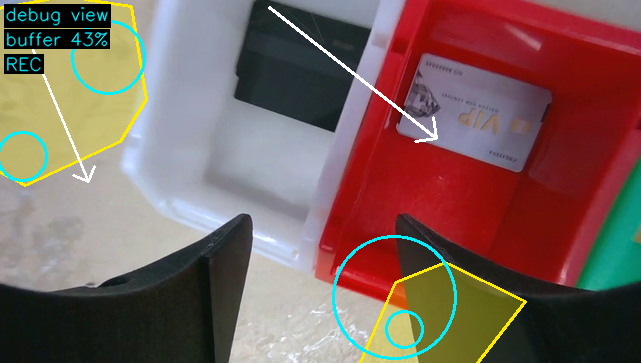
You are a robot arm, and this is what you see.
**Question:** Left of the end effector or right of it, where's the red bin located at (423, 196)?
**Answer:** right

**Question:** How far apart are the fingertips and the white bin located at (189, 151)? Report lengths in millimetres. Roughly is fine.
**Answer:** 123mm

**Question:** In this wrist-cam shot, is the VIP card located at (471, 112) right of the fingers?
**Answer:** yep

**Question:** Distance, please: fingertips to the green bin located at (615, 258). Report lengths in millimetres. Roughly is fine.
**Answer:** 136mm

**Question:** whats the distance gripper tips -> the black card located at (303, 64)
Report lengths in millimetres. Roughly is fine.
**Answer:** 126mm

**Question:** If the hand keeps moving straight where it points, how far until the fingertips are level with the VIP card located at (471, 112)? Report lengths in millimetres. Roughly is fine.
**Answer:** 95mm

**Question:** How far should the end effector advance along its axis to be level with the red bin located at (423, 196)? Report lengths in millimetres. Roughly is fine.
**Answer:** 59mm

